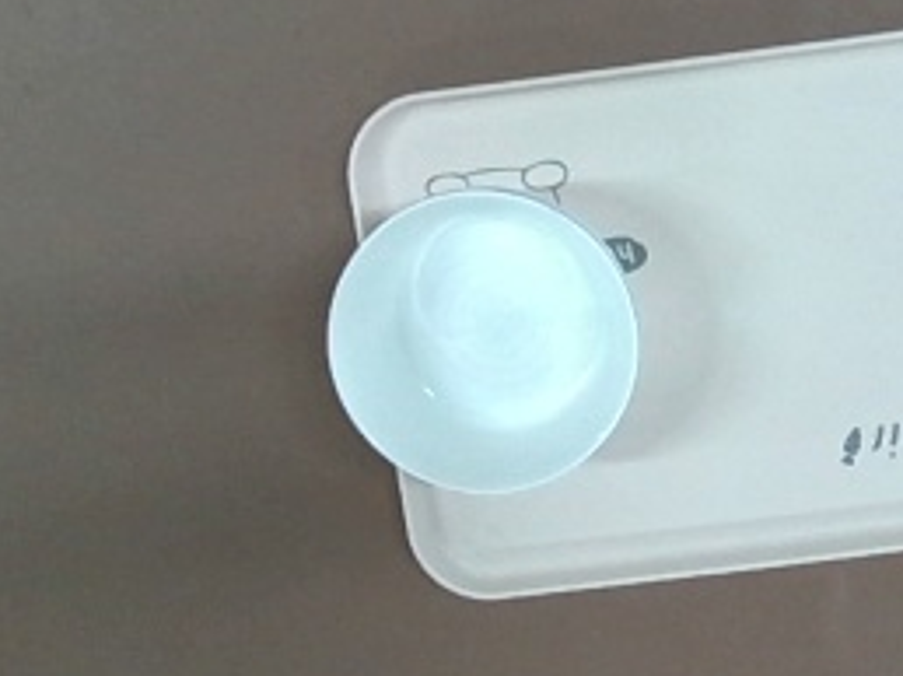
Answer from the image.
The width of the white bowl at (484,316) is 120 mm.
